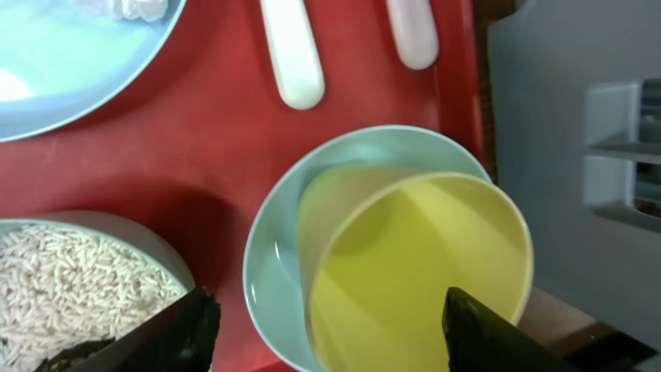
What's the left-right and up-down distance between where the gripper is pointing and the light-blue plate located at (74, 55)? Roughly is fine.

left 104 mm and up 61 mm

Give the along-axis distance from the fingertip plane to the light-blue plate located at (74, 55). Roughly is fine.

74 mm

